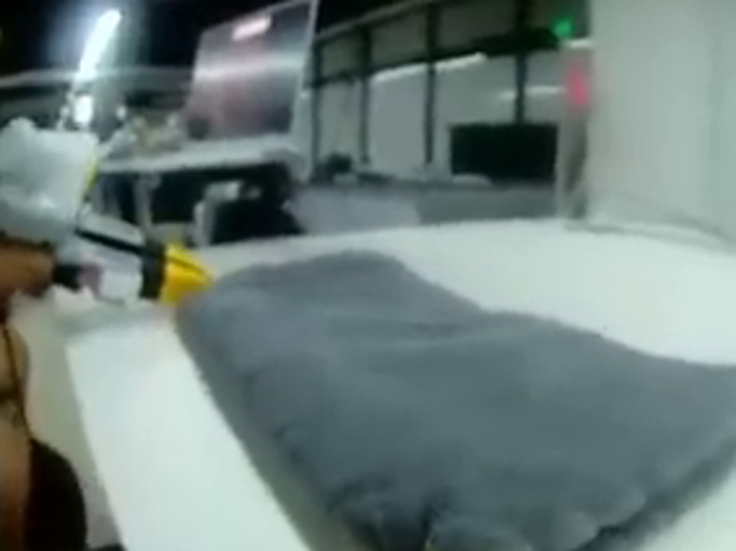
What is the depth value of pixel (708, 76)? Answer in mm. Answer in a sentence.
Pixel (708, 76) sits 2190 mm from the camera.
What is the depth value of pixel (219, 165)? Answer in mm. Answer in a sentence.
Pixel (219, 165) sits 718 mm from the camera.
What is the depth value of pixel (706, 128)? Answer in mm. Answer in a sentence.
Pixel (706, 128) sits 2251 mm from the camera.
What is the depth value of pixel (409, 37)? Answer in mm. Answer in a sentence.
Pixel (409, 37) sits 4524 mm from the camera.
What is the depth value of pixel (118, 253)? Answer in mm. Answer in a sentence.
Pixel (118, 253) sits 380 mm from the camera.
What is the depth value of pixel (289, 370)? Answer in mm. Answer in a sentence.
Pixel (289, 370) sits 237 mm from the camera.
